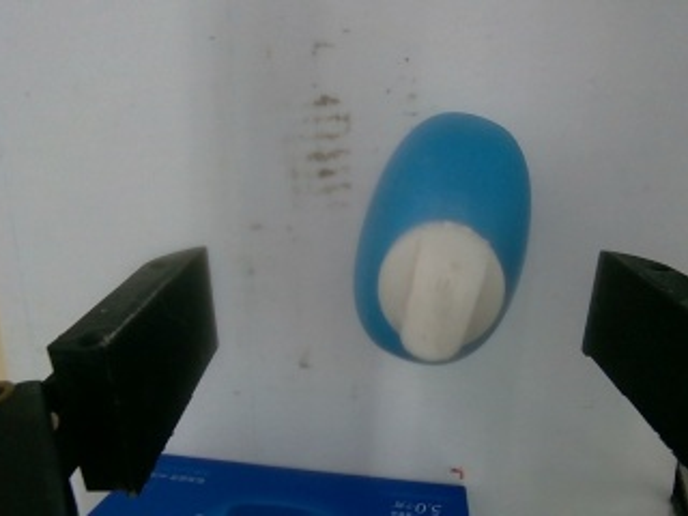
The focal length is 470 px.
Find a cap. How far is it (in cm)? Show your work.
Pixel: (441, 291)
Edge pixels: (387, 322), (493, 253)
Size in the image = sqrt((493 - 387)^2 + (322 - 253)^2) = 126 px
Real size: about 3.2 cm
Distance = focal length * real size / size in the image = 470 * 3.2 / 126 = 11.9 cm
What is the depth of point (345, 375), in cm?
33.0
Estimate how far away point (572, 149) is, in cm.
28.3
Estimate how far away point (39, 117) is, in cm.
32.5
